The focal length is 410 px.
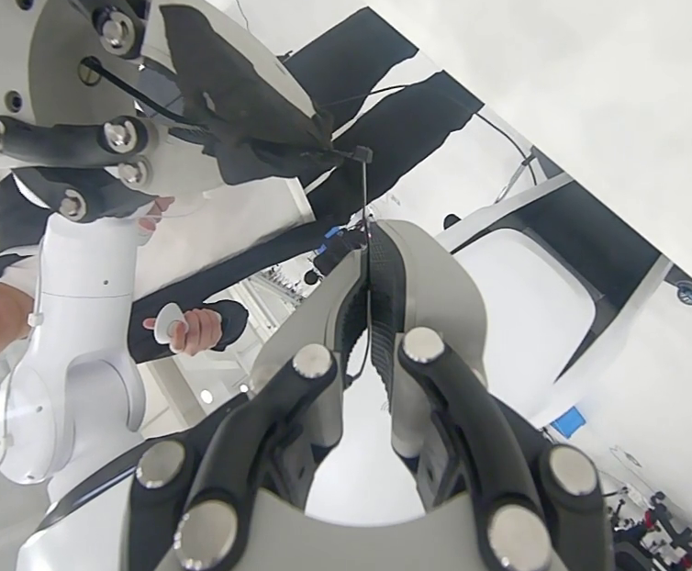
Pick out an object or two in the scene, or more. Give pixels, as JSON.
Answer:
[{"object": "thin black plastic zip tie", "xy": [363, 154]}]

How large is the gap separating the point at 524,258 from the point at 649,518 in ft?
13.213

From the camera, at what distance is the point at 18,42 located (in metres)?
0.123

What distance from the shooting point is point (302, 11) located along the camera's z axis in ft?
8.298

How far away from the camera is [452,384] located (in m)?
0.079

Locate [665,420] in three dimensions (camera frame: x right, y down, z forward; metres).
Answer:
(1.829, 0.758, 2.316)

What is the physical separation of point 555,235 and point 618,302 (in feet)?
0.390

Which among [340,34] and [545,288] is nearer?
[545,288]

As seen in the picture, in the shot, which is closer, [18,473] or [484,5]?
[484,5]

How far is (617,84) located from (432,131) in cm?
70.2

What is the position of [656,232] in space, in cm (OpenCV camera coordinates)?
(23.6, -4.1, 29.3)

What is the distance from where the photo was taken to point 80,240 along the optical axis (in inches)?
17.31

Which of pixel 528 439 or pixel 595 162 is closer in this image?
pixel 528 439

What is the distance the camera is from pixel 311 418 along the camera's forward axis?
8.3cm

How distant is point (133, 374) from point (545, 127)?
1.728 ft

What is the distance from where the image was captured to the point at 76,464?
457 millimetres

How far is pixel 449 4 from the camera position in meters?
0.306

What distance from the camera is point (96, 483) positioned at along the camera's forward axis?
1.377 feet
